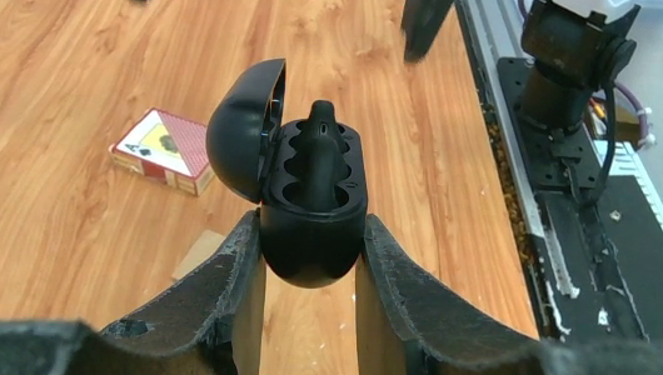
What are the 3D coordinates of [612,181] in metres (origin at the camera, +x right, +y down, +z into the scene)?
(0.264, -0.006, 0.514)

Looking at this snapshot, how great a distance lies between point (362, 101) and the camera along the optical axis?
1.896ft

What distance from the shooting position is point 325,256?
0.12 metres

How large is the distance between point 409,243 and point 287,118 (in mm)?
187

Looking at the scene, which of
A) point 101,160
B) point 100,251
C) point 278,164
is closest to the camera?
point 278,164

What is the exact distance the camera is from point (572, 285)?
17.38 inches

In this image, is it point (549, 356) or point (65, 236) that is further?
point (65, 236)

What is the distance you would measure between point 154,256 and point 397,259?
36.2 centimetres

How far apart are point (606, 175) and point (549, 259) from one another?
108 mm

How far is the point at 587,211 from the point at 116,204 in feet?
1.37

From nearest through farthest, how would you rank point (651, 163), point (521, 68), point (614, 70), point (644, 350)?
point (644, 350) < point (614, 70) < point (651, 163) < point (521, 68)

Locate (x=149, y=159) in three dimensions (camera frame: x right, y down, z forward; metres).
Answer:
(-0.162, -0.025, 0.476)

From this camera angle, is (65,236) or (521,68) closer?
(65,236)

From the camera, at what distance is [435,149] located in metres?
0.54

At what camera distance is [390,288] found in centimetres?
9.6

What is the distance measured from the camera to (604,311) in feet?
1.40

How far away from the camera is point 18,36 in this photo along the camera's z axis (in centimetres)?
61.9

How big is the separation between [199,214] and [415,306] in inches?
15.72

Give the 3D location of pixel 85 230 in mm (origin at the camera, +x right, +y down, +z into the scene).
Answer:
(-205, 36, 447)

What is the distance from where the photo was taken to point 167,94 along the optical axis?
566mm

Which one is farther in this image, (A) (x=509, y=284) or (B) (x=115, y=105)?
(B) (x=115, y=105)

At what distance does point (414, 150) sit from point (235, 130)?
43.4 cm

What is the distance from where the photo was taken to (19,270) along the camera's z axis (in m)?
0.42
